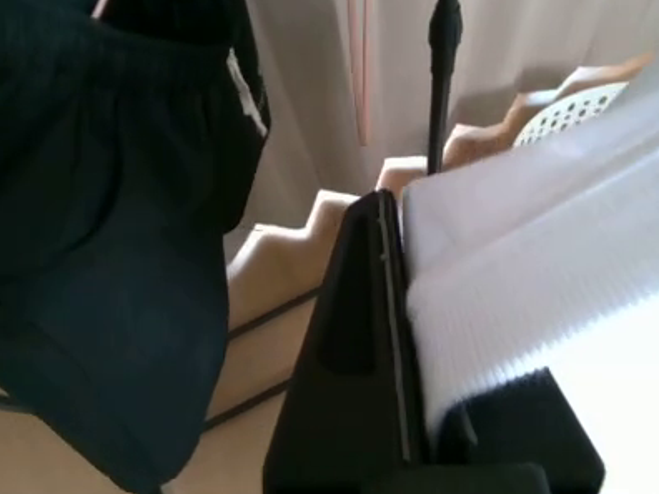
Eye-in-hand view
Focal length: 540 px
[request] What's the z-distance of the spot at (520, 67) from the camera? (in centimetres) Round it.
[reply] 121 cm
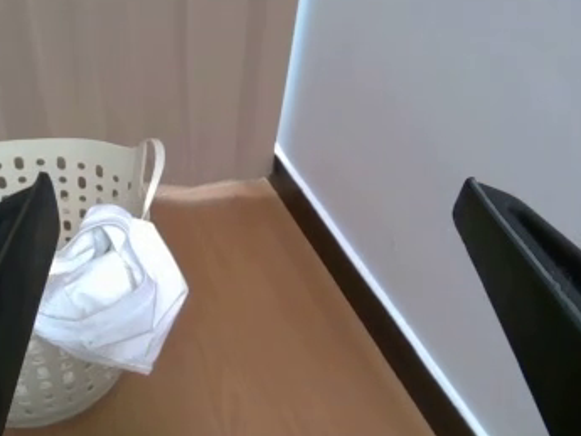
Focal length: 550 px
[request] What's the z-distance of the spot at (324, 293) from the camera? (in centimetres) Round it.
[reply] 110 cm
